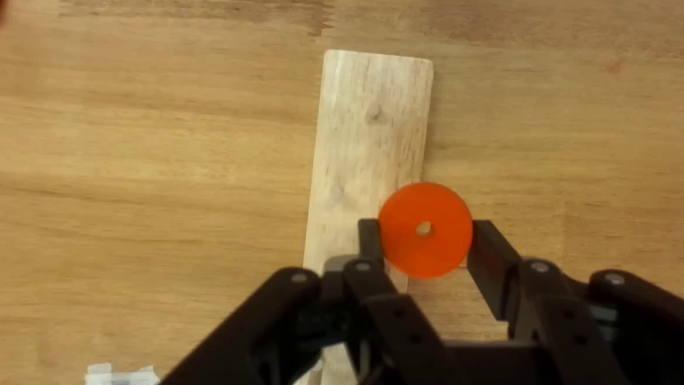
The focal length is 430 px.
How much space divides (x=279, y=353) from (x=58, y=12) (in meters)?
0.21

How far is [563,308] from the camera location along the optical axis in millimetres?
98

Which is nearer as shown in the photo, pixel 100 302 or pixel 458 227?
pixel 458 227

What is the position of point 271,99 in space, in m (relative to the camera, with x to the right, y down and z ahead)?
(-0.036, -0.047, 0.219)

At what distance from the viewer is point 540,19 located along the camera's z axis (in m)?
0.22

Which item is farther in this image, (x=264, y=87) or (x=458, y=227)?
(x=264, y=87)

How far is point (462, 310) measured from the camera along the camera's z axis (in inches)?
8.95

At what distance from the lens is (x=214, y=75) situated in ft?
0.71

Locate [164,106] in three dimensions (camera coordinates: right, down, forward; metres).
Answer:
(-0.090, -0.044, 0.219)

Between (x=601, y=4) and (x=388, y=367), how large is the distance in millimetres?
222

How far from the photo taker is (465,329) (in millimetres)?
228

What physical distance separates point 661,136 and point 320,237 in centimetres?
18.5

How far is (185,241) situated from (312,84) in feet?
0.35

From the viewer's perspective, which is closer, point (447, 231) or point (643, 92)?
point (447, 231)

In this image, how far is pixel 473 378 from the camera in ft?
0.28

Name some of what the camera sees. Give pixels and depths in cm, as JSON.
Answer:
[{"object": "orange disk", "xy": [426, 255], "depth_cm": 16.2}]

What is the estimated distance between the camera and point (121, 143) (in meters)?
0.22

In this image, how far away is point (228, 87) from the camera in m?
0.22
